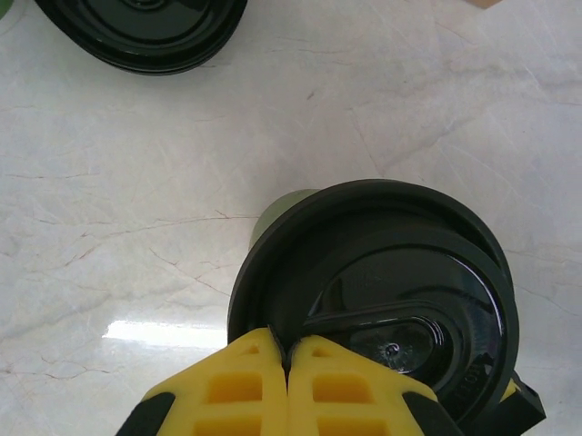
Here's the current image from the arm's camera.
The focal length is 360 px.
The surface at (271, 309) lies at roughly 9 centimetres from the camera.
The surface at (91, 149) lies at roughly 18 centimetres from the camera.
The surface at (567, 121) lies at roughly 22 centimetres from the camera.
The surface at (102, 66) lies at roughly 18 centimetres from the camera.
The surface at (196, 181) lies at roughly 19 centimetres from the camera.
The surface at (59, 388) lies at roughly 20 centimetres from the camera.
